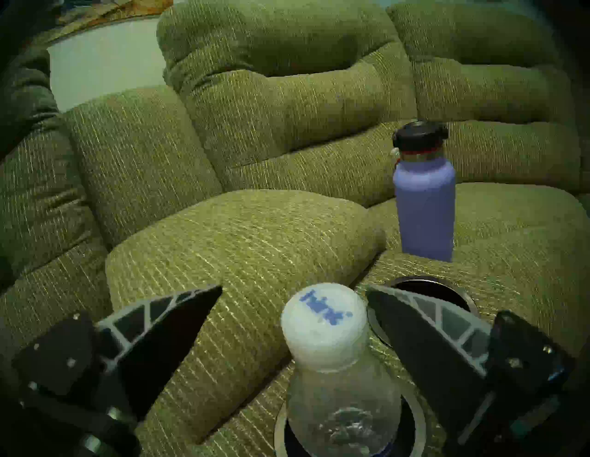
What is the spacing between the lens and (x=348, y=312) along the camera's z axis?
8.3 cm

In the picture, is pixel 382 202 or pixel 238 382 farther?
pixel 382 202

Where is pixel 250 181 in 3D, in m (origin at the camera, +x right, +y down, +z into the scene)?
(-0.100, -0.108, 0.526)

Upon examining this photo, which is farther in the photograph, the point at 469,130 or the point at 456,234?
the point at 469,130

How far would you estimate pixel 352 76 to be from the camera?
1.890 ft

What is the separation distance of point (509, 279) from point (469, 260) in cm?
12.1

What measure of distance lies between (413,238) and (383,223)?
21.7 cm

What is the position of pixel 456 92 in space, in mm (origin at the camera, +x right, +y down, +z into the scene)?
(501, -414, 588)

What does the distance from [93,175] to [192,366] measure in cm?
46.2

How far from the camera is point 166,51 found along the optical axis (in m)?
0.477

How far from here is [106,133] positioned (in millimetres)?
409

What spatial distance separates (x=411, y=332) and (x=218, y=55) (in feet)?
2.027

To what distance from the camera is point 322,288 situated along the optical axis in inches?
3.84

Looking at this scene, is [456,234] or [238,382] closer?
[238,382]

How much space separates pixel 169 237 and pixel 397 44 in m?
0.838

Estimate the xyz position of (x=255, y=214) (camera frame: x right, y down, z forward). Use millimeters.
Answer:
(-49, -17, 291)

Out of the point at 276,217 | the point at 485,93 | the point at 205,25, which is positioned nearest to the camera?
the point at 276,217

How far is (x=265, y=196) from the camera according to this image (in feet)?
1.182

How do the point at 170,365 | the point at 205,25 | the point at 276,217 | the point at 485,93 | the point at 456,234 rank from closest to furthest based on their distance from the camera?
1. the point at 170,365
2. the point at 276,217
3. the point at 456,234
4. the point at 205,25
5. the point at 485,93

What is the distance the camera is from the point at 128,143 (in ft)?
1.431

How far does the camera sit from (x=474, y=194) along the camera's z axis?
0.534m

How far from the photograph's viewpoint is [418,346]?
7.3 centimetres

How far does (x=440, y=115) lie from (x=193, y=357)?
845 millimetres
